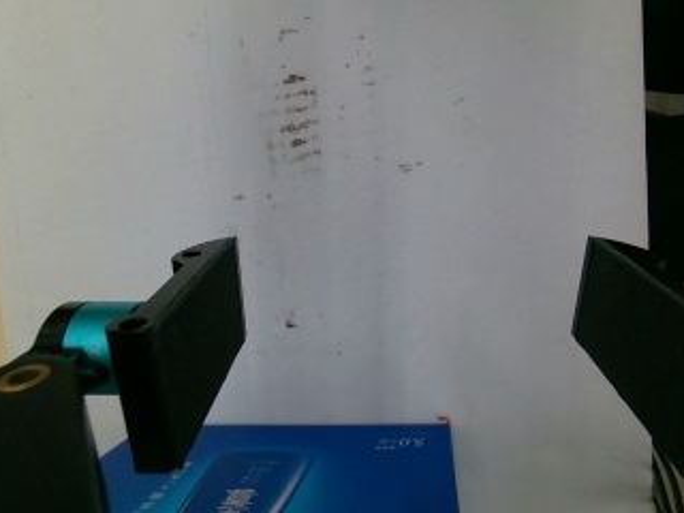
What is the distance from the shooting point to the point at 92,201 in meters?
0.381

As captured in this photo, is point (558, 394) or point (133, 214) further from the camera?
point (133, 214)

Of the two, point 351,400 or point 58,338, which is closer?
point 58,338

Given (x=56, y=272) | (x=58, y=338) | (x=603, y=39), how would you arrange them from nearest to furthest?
(x=58, y=338)
(x=603, y=39)
(x=56, y=272)

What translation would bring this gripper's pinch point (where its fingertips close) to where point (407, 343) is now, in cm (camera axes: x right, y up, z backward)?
(3.3, -5.7, -23.3)

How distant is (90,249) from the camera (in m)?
0.386

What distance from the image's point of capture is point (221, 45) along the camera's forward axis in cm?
34.8

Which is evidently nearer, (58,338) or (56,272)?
(58,338)

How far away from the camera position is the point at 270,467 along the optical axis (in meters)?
0.300

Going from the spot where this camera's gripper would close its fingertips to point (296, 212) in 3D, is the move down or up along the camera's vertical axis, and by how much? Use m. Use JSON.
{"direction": "up", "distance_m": 0.040}

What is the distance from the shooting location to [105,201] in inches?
14.93

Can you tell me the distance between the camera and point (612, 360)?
9.2cm

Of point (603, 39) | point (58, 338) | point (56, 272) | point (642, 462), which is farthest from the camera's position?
point (56, 272)

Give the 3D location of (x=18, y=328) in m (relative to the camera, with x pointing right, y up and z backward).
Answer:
(-0.274, -0.061, -0.409)

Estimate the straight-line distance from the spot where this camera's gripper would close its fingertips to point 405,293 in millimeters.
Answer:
232

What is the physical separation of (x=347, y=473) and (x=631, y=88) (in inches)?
12.29

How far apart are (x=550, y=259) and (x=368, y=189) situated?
13.9cm

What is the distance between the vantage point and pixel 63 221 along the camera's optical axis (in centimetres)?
38.9

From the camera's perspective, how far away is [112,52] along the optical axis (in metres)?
0.364

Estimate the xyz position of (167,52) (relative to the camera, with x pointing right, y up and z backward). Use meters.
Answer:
(-0.130, 0.154, -0.356)

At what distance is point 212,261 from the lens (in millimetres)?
94

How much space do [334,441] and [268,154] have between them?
0.215m

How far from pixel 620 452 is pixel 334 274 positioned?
248 mm

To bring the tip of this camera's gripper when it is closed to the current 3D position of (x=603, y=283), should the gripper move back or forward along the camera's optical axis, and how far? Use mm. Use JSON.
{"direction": "back", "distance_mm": 18}

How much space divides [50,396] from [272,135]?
0.999 ft

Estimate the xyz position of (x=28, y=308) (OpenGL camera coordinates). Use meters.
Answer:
(-0.263, -0.044, -0.404)

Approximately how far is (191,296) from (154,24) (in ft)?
1.134
